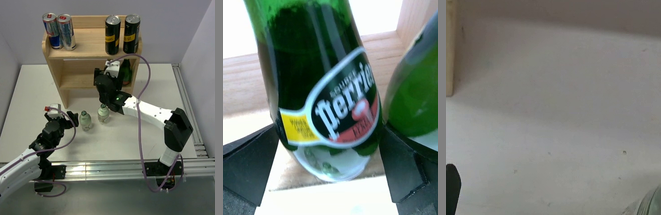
Of the spot at (558,5) and the spot at (521,94), which sits deeper in the scene? Answer: The spot at (558,5)
Checking: how far is the spot at (619,35) from the spot at (513,82)? Answer: Around 11.6 centimeters
Please determine whether the spot at (513,165) is closer to the camera than the spot at (619,35). Return a boolean. Answer: True
